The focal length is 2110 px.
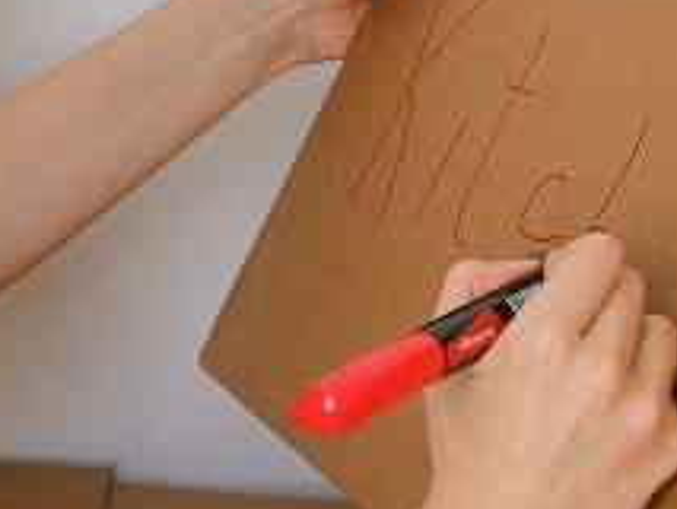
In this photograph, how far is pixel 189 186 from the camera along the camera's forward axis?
3.46 feet

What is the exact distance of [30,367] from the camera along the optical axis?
1.11 m

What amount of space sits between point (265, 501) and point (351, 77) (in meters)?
0.33

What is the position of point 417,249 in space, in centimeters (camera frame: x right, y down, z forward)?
(3, 0, 77)

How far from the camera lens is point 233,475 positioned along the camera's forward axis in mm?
1121

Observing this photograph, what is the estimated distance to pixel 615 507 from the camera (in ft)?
2.06

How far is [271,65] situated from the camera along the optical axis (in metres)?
0.90

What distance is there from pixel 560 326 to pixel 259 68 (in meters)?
0.31

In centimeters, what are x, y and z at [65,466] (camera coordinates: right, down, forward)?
(-15, 11, 113)

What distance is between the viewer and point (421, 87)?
79 cm

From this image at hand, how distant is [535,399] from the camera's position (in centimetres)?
63

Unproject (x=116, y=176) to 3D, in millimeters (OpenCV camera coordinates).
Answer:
(-95, -33, 903)

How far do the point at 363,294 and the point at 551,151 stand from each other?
0.37ft

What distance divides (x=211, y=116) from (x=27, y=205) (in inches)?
3.5

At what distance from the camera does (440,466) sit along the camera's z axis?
26.0 inches

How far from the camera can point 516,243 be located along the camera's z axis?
72cm

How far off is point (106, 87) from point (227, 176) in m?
0.17
